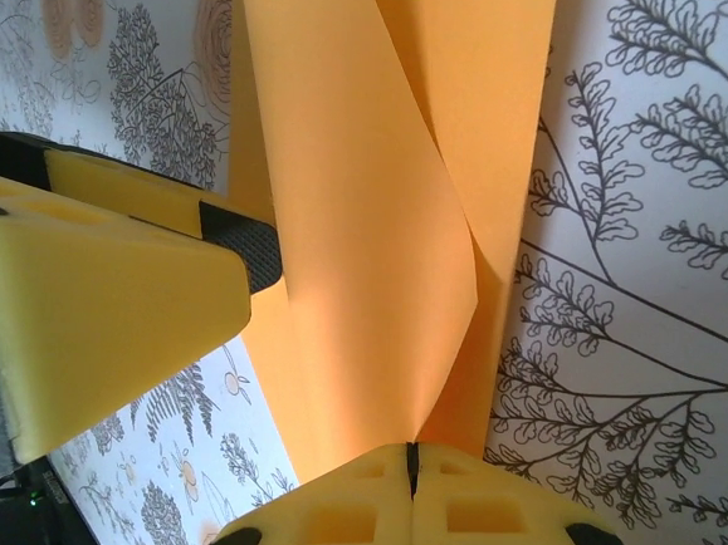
Your fingertips get to the orange sheet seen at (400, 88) if you move the hand 0.00 meters left, 0.07 meters up and 0.03 meters forward.
